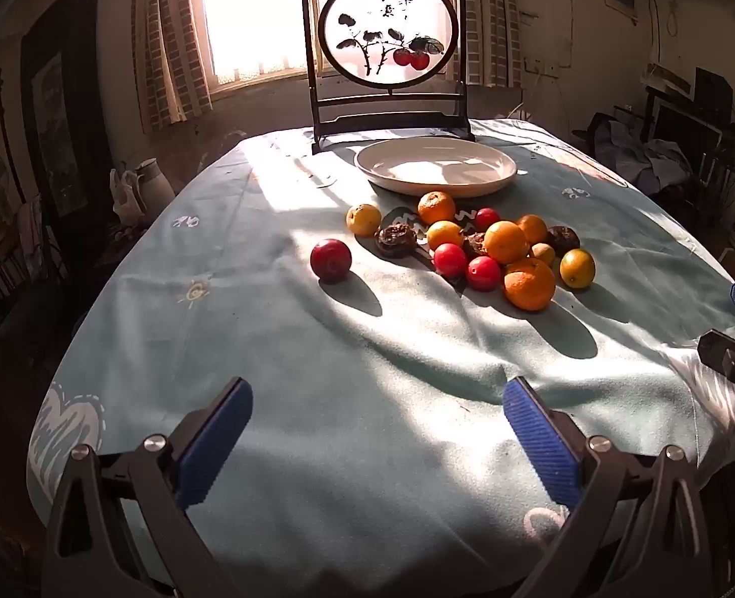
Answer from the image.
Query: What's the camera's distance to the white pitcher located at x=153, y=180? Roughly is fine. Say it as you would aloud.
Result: eighty-four centimetres
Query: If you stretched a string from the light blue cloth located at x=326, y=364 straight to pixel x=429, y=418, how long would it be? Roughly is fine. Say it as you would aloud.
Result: eight centimetres
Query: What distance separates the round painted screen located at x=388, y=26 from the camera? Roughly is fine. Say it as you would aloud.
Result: forty-seven centimetres
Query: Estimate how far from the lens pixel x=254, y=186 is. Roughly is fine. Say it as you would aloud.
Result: forty-seven centimetres
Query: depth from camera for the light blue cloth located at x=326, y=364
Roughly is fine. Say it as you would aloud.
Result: twenty-two centimetres
